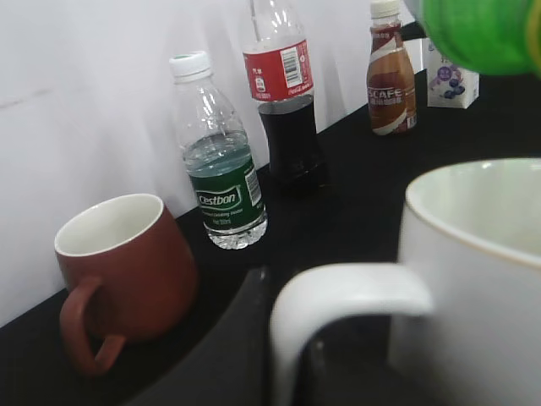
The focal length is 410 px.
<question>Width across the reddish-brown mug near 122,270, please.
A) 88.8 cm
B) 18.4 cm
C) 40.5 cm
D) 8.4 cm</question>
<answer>D)</answer>
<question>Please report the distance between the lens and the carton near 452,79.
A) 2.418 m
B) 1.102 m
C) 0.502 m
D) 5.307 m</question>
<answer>C)</answer>
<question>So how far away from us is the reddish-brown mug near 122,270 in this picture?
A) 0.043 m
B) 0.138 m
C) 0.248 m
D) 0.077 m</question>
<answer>C)</answer>
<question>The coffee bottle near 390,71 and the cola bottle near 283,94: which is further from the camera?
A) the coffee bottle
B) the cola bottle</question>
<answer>A)</answer>
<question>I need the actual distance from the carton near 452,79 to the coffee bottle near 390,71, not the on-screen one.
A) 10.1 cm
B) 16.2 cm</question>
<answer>A)</answer>
